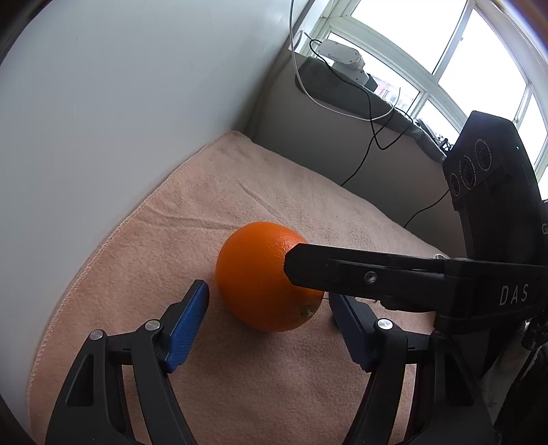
which one is more distant the point at pixel (239, 191) or the point at pixel (120, 102)
the point at pixel (239, 191)
Kindly provide the distance between the point at pixel (239, 191) and the point at pixel (120, 102). A rough figure will do.
0.16m
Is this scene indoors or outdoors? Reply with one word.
Indoors
Find the distance between point (330, 339) and the camera. A rough figure will do.
0.14m
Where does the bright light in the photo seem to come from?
Windows at the upper right
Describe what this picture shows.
A round orange fruit rests on a brownish-pink cloth-like surface, with black gripper parts around it in the foreground. A pale grey surface rises on the left, and there are large windows and some dangling cables in the background.
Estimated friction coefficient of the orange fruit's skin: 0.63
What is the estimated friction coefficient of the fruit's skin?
The estimated friction coefficient of the fruit's skin is 0.63.
